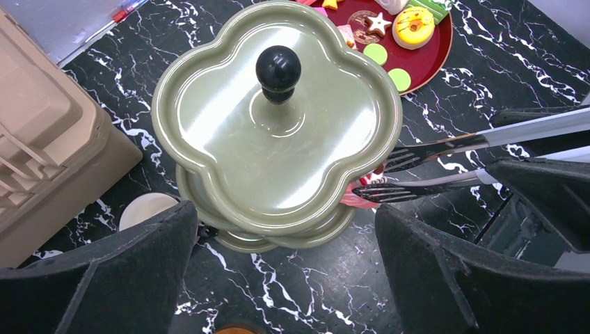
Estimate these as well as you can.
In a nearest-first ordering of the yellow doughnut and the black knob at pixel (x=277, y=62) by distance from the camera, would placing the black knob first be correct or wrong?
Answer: Correct
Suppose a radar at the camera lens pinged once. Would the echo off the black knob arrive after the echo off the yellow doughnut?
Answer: No
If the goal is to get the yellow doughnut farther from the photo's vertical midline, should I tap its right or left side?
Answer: Left
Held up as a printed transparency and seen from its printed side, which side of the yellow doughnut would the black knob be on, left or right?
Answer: Left
